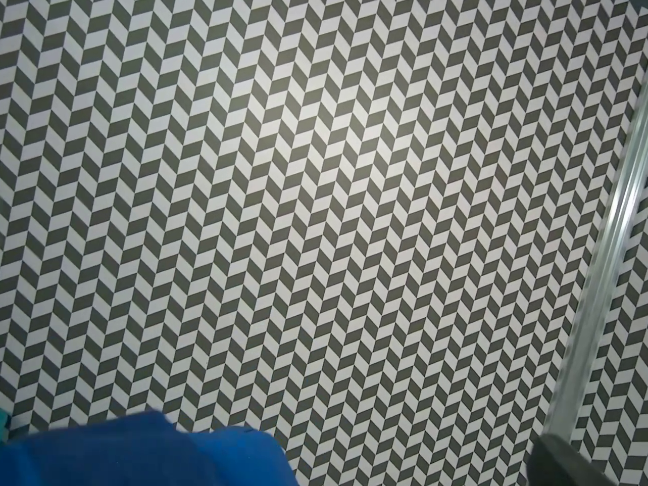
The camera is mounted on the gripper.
- Is the blue fabric at pixel column 126, row 484 positioned to the left or right of the gripper in this frame?
- left
- What depth would a depth sensor at the camera report for the blue fabric at pixel column 126, row 484?
- 4.1 cm
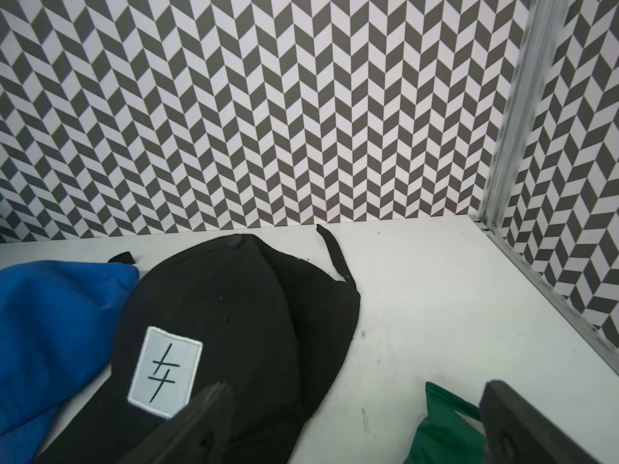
- Is the black cap at pixel column 230, row 301 positioned to the left or right of the gripper in this frame?
- left
- What depth would a depth sensor at the camera report for the black cap at pixel column 230, row 301?
- 20.8 cm
